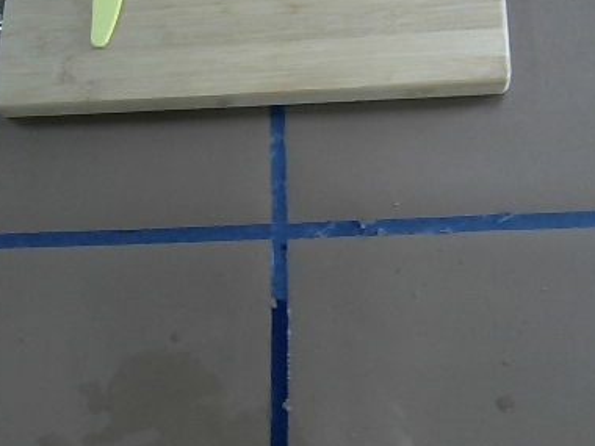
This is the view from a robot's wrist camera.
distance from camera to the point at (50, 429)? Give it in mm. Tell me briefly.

The point at (50, 429) lies at roughly 427 millimeters from the camera.

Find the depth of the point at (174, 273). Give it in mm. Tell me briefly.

The depth of the point at (174, 273) is 443 millimeters.

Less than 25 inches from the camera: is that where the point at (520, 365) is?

Yes.

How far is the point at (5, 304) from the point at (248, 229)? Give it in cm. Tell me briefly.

The point at (248, 229) lies at a distance from the point at (5, 304) of about 16.0 centimeters.

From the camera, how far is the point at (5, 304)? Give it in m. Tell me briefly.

From the lens, the point at (5, 304) is about 0.453 meters away.

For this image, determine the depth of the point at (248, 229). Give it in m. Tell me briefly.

The point at (248, 229) has a depth from the camera of 0.445 meters.

